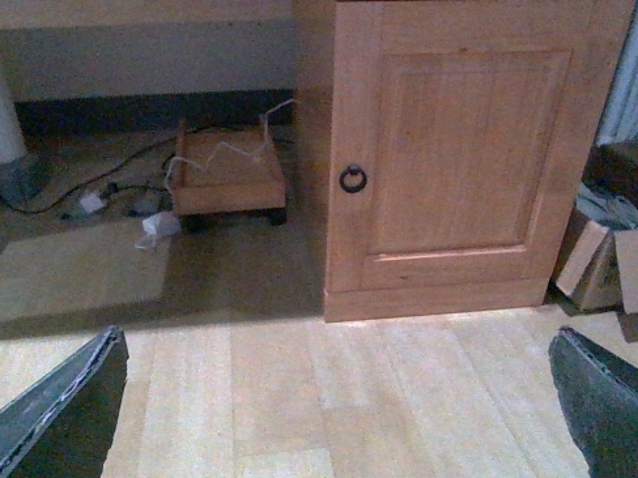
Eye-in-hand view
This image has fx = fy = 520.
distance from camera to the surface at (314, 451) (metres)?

0.72 m.

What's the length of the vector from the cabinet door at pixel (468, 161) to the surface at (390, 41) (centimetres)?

22 cm.

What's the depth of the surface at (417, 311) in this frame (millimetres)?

929 mm.

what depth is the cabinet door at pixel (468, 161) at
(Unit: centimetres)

80 cm.

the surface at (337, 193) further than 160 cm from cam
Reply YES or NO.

NO.

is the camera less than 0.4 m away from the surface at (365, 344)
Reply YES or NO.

NO.

